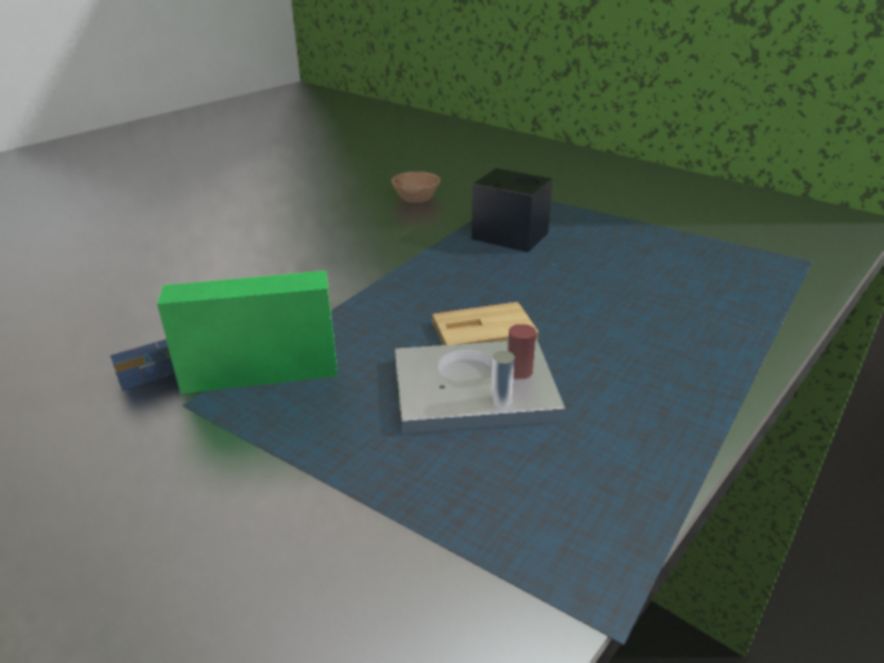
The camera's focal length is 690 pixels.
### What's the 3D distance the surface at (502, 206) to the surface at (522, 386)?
273 millimeters

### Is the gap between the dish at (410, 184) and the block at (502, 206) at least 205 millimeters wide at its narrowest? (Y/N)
N

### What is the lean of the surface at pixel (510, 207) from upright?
0 deg

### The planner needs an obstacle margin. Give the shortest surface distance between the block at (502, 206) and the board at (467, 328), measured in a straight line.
124 millimeters

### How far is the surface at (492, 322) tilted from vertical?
90 deg

